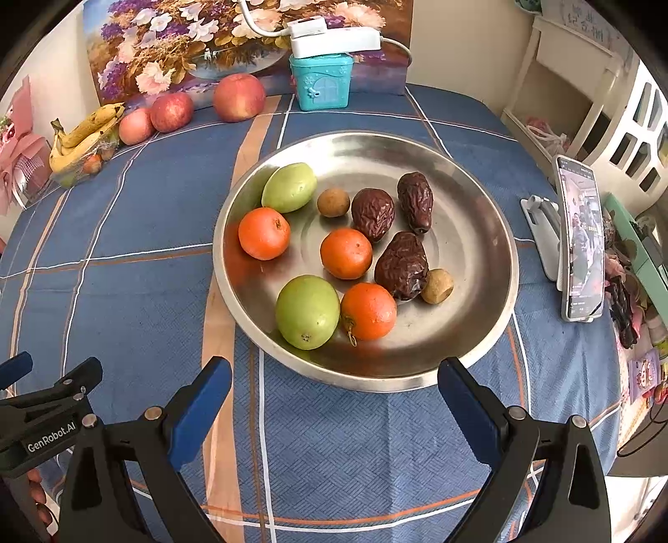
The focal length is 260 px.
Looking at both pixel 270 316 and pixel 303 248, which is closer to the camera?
pixel 270 316

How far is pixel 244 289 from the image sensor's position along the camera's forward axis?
158 millimetres

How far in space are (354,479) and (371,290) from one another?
0.118 meters

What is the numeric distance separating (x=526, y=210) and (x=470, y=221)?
0.105m

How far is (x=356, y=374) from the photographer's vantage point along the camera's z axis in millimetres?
126

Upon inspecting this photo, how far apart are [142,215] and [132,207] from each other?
0.030 metres

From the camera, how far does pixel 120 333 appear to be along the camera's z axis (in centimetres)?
16.1

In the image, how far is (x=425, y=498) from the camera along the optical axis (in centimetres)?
11.6

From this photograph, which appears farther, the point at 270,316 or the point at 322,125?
the point at 322,125

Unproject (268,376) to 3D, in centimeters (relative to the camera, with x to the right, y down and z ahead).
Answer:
(-4.1, 5.8, 15.4)

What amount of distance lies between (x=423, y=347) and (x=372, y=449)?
73 mm

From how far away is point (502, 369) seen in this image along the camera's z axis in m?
0.153

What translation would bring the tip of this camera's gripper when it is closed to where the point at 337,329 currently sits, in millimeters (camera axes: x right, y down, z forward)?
(2, -9, 33)

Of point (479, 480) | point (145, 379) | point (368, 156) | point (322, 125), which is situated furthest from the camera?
point (322, 125)

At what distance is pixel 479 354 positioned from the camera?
0.421 feet

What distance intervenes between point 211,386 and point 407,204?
182 millimetres

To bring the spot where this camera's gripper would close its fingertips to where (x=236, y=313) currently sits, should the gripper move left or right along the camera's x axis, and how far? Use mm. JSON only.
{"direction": "left", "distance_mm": 56}

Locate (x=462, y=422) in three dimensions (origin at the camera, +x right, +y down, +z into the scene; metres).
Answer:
(0.048, 0.051, 0.077)

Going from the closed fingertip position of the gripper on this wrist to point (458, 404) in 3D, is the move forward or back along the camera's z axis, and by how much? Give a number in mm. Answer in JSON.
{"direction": "back", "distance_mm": 48}

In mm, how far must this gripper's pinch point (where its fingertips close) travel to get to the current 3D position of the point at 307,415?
48

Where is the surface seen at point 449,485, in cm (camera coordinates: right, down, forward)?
(7.7, 13.2, 11.9)

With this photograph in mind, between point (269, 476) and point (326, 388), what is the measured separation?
0.233 feet

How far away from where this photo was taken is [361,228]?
0.182 m

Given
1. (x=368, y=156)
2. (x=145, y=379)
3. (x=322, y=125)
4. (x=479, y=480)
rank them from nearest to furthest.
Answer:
1. (x=479, y=480)
2. (x=145, y=379)
3. (x=368, y=156)
4. (x=322, y=125)

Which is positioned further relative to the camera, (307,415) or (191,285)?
(191,285)

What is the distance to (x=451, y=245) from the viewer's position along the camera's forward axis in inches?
7.75

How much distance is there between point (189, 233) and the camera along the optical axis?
7.93 inches
